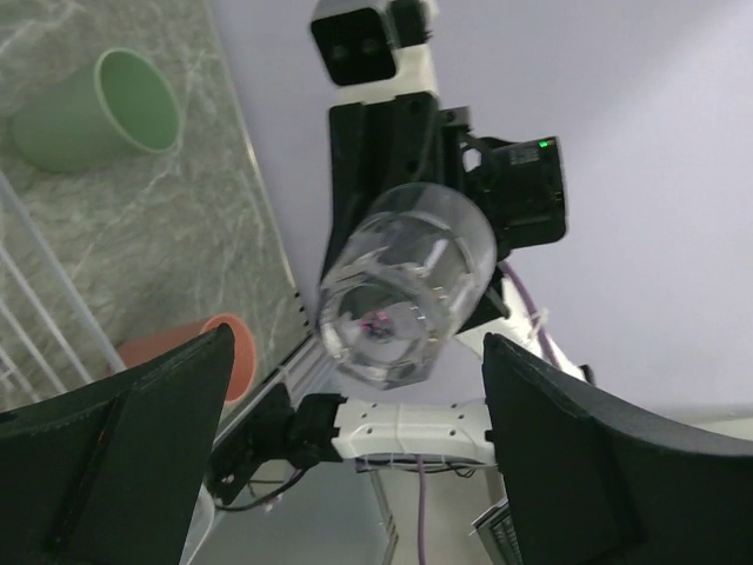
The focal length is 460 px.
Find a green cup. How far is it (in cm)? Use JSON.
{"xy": [124, 88], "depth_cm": 42.1}
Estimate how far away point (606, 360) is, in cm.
80.0
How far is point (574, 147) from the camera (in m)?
0.69
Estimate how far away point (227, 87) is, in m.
0.73
